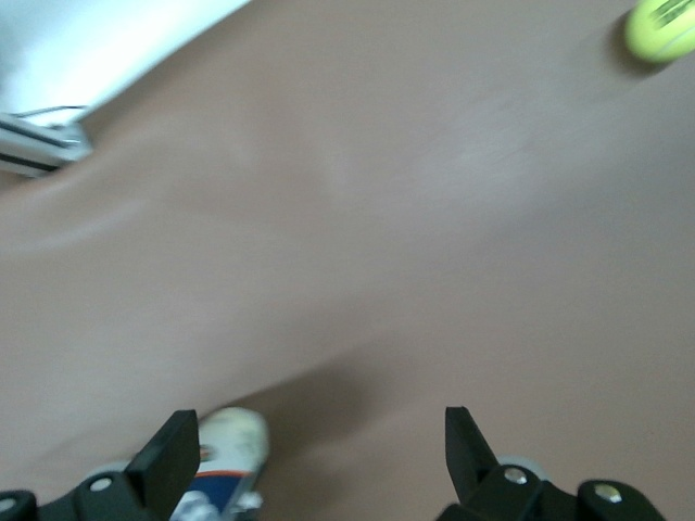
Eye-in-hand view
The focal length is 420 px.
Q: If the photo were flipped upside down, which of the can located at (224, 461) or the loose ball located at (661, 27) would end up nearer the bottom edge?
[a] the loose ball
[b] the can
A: a
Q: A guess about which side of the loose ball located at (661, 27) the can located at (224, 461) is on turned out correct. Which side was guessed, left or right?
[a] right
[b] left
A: b
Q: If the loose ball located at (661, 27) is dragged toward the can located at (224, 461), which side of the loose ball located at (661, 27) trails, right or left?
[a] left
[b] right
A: b
